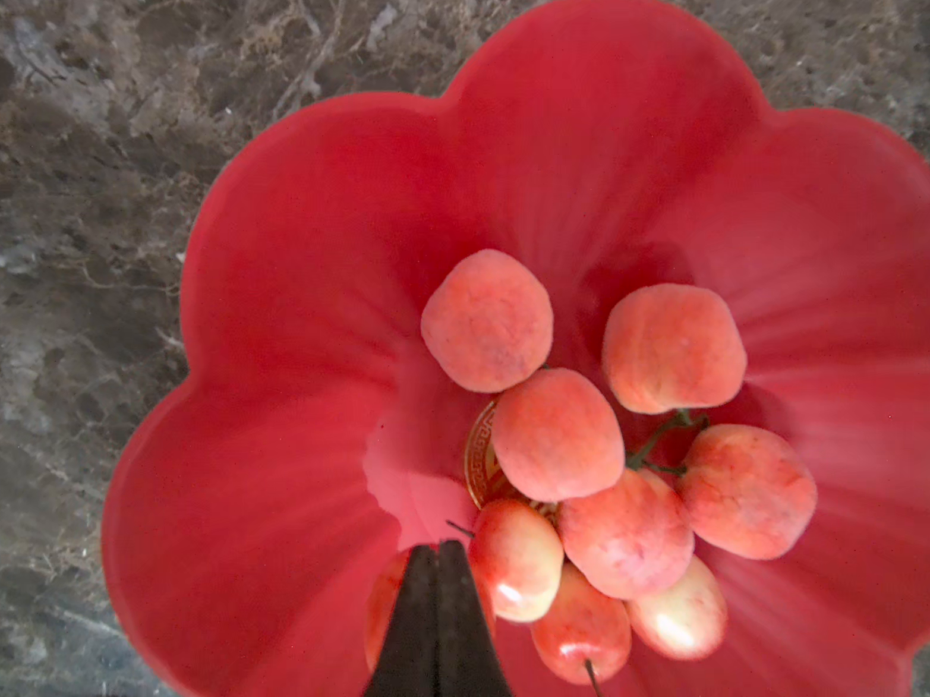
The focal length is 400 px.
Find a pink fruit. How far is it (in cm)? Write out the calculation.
Location: (749, 492)
Edge pixels: (723, 548), (772, 432)
Span in the image = √((772 − 723)² + (548 − 432)²) = 126 px
Physical span ≈ 3.9 cm
Depth = focal length × physical span ÷ span in the image = 400 × 3.9 ÷ 126 = 12.4 cm
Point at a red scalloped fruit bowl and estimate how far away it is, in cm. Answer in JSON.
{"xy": [602, 153], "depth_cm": 11.9}
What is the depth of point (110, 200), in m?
0.140
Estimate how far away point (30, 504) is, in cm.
14.9
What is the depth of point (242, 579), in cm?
12.1
